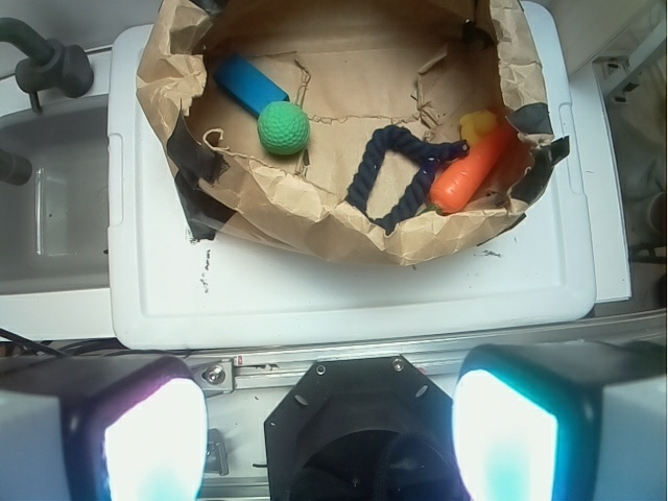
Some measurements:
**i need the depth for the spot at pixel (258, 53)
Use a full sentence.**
In camera coordinates, the spot at pixel (258, 53) has a depth of 308 mm.

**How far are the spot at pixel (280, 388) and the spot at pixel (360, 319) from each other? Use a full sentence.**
The distance of the spot at pixel (280, 388) from the spot at pixel (360, 319) is about 97 mm.

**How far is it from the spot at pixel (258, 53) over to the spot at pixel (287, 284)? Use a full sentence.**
The spot at pixel (258, 53) and the spot at pixel (287, 284) are 212 mm apart.

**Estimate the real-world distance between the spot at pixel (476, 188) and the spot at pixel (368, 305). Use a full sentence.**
Going straight from the spot at pixel (476, 188) to the spot at pixel (368, 305) covers 135 mm.

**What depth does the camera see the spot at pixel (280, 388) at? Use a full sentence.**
The depth of the spot at pixel (280, 388) is 313 mm.

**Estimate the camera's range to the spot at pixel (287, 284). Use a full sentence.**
From the viewpoint of this photo, the spot at pixel (287, 284) is 310 mm away.

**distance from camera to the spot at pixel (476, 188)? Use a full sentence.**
Judging by eye, the spot at pixel (476, 188) is 281 mm from the camera.

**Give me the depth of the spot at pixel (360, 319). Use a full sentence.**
Relative to the camera, the spot at pixel (360, 319) sits at a depth of 309 mm.

